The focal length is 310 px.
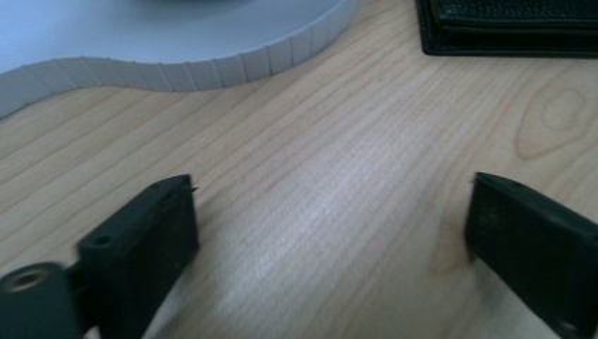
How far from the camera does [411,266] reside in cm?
9.4

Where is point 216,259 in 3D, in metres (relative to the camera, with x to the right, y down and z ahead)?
(-0.026, 0.028, 0.096)

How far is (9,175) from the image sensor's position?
0.108m

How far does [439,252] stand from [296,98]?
0.248 feet

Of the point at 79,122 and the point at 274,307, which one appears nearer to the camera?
the point at 274,307

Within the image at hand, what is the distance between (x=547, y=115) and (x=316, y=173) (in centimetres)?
9.5

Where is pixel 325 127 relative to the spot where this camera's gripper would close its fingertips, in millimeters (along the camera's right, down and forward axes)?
(0, -23, 3)

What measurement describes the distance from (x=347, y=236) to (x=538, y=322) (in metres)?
0.059

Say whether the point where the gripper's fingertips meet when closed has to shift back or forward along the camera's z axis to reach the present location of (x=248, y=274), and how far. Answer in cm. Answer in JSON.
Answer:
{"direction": "back", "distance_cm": 2.0}

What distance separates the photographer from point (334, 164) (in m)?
0.110

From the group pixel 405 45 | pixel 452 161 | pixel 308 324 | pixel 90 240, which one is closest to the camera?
pixel 90 240

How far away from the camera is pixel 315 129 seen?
116 millimetres

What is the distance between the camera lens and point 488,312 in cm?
8.8

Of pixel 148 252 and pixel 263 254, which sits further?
pixel 263 254

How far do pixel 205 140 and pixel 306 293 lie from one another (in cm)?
6.5

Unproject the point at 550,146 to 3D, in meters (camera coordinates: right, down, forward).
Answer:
(0.093, -0.009, 0.113)

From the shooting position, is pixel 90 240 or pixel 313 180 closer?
pixel 90 240

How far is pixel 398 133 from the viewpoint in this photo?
115mm

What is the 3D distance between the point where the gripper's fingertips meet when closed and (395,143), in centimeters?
3.1

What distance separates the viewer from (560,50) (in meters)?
0.128

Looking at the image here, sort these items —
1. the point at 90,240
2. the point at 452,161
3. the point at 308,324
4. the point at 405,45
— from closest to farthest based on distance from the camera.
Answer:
the point at 90,240, the point at 308,324, the point at 452,161, the point at 405,45

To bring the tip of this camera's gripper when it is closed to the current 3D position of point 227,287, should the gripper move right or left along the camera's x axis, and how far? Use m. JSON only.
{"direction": "left", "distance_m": 0.031}

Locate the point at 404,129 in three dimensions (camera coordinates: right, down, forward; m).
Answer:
(0.040, -0.015, 0.116)

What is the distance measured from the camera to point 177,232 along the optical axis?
7.6 cm

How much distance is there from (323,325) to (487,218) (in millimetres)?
53

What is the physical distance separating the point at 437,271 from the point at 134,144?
0.114m

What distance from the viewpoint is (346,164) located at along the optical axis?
110 millimetres
